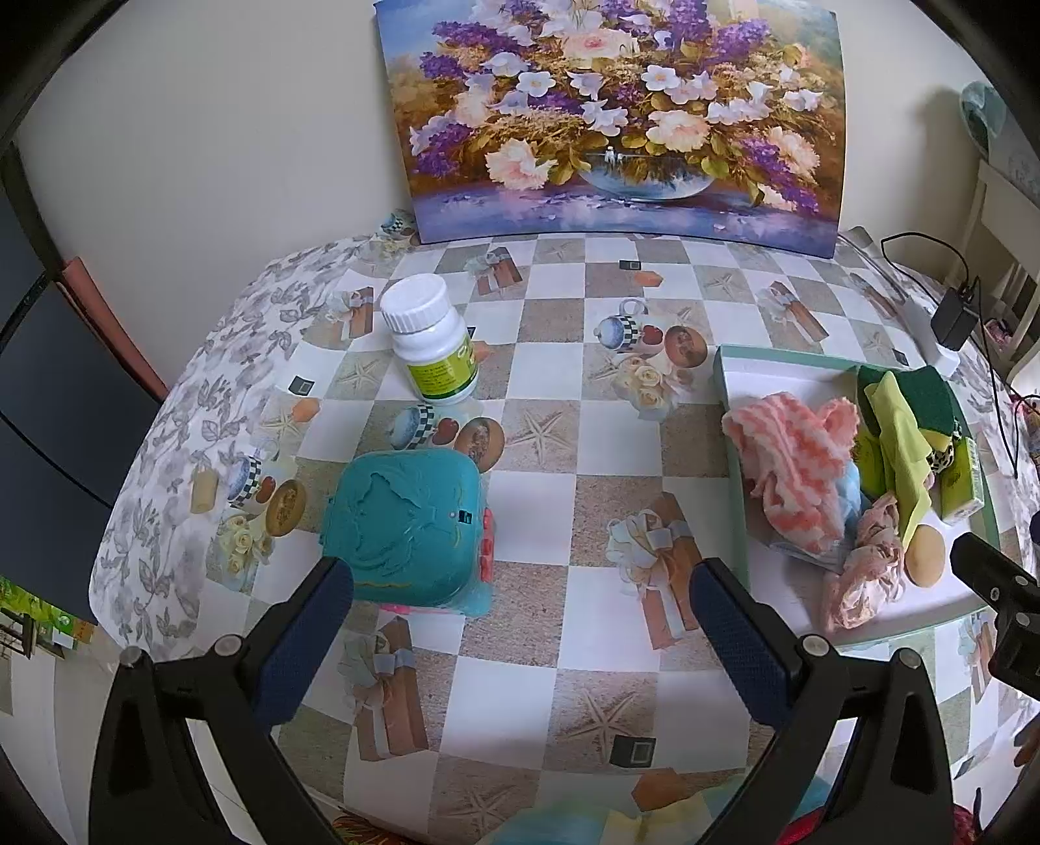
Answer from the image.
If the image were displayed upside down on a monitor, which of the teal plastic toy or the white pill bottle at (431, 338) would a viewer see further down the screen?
The white pill bottle
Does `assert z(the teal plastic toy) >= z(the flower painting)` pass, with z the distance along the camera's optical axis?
No
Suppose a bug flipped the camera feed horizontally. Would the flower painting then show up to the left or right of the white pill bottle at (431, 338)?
Left
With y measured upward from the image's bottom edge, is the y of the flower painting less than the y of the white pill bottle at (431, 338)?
No
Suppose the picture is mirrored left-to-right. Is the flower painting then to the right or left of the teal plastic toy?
Left
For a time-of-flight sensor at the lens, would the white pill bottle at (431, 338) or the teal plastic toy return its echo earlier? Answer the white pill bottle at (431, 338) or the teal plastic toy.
The teal plastic toy
